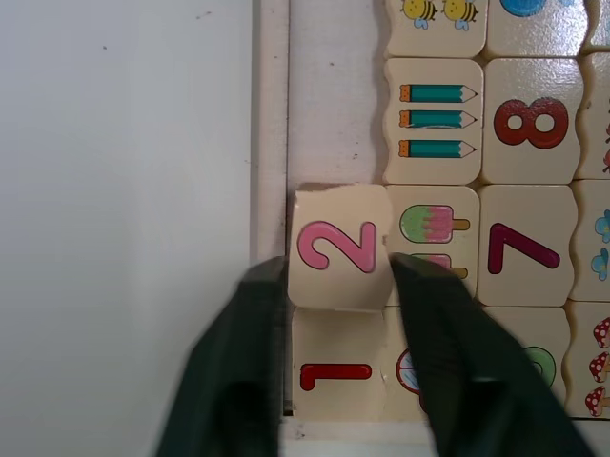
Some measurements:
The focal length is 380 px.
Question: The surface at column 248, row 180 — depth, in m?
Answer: ~0.113 m

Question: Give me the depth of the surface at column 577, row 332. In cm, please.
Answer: ~11.1 cm

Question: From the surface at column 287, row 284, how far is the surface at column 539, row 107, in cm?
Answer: ~8.7 cm

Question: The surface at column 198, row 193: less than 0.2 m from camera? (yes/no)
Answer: Yes

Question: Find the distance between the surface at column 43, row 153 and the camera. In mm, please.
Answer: ~113 mm

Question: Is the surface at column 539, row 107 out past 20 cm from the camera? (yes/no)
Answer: No

